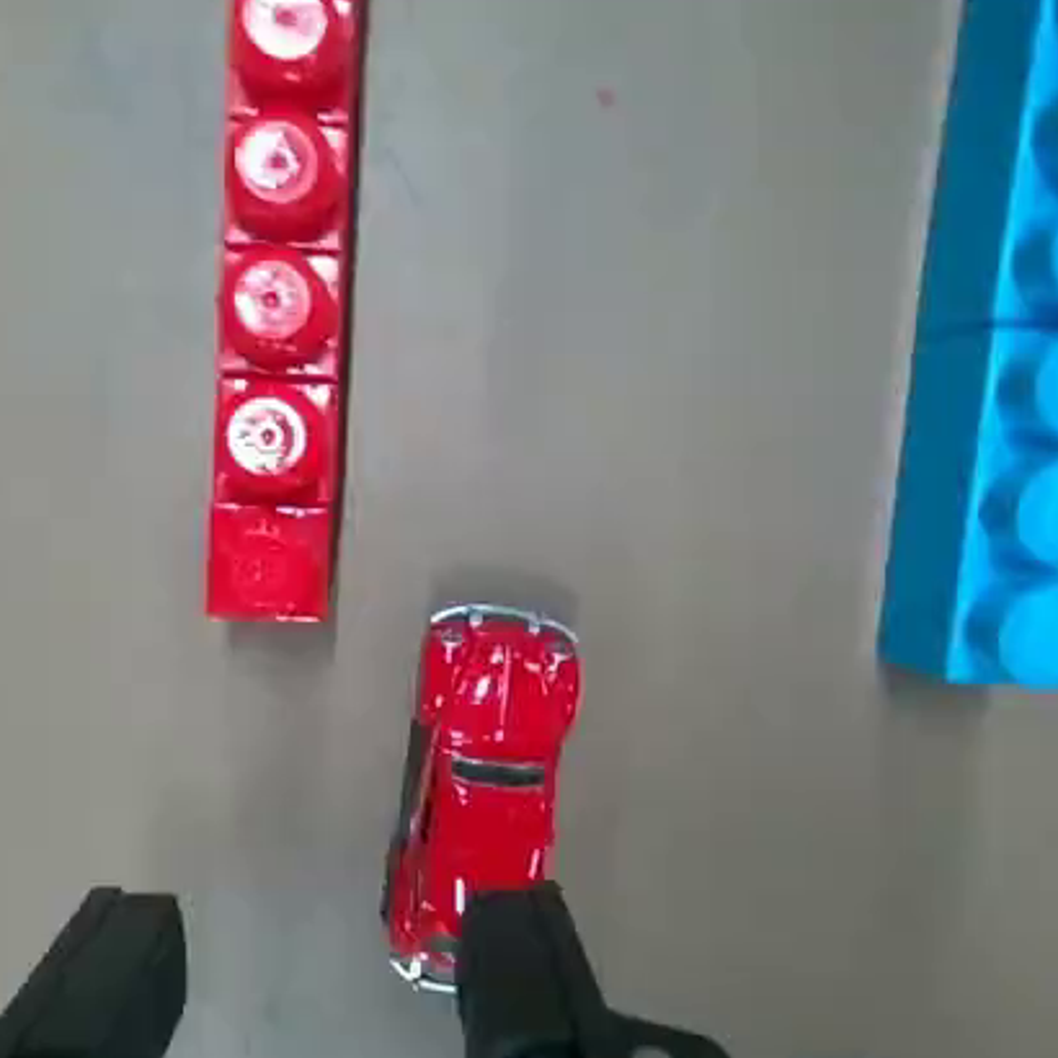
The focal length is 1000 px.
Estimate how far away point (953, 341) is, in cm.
27.2
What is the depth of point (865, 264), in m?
0.29
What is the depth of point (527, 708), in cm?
27.0
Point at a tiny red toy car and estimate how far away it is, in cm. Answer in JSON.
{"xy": [496, 698], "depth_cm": 27.1}
